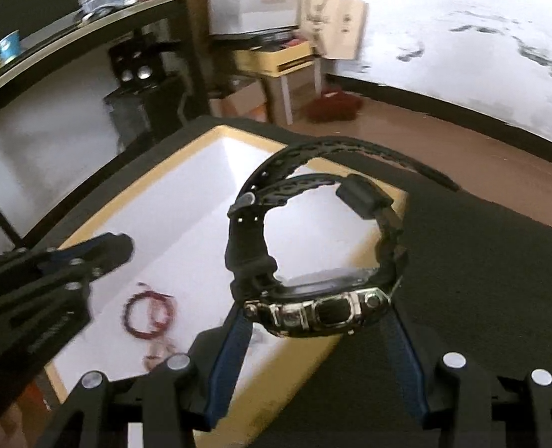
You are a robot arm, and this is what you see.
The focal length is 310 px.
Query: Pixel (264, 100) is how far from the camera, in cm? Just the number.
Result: 125.1
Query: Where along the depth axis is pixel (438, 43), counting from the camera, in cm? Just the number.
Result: 109.4
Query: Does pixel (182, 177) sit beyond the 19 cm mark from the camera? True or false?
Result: true
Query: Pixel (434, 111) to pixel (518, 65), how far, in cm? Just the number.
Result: 52.2
